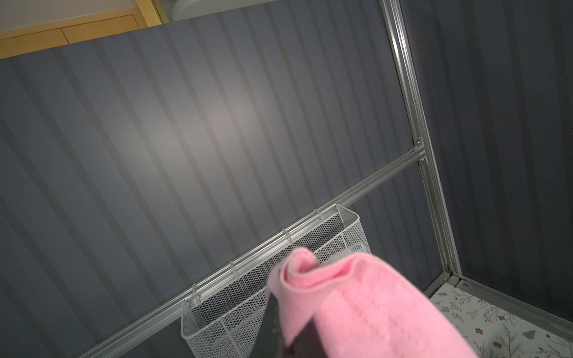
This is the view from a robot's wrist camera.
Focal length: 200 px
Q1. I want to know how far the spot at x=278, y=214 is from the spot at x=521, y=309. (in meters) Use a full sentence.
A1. The spot at x=521, y=309 lies at a distance from the spot at x=278, y=214 of about 0.755 m.

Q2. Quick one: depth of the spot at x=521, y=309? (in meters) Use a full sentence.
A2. The spot at x=521, y=309 appears at a camera distance of 0.580 m.

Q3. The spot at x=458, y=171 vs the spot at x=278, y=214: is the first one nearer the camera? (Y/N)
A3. N

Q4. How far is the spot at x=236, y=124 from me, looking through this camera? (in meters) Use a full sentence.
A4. The z-distance from the camera to the spot at x=236, y=124 is 0.437 m.

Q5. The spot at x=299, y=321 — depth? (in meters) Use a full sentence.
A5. The camera depth at the spot at x=299, y=321 is 0.068 m.

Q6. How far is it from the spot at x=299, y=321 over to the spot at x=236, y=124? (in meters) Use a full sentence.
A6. The spot at x=299, y=321 and the spot at x=236, y=124 are 0.416 m apart.

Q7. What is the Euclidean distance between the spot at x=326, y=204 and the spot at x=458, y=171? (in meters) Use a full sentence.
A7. The 3D distance between the spot at x=326, y=204 and the spot at x=458, y=171 comes to 0.429 m.

